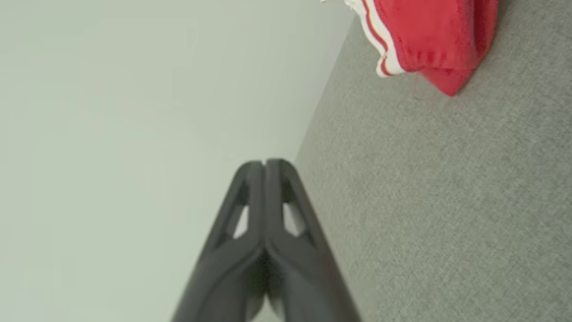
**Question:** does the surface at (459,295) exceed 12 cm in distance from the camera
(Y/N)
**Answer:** Y

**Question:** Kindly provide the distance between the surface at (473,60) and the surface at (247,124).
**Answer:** approx. 42.3 cm

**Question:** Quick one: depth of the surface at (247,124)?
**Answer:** approx. 64.9 cm

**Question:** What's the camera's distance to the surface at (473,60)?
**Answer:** approx. 25.2 cm

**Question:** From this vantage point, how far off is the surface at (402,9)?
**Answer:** approx. 26.6 cm

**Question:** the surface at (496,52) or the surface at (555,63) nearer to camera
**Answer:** the surface at (555,63)

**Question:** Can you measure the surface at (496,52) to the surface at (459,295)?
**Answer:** approx. 12.6 cm

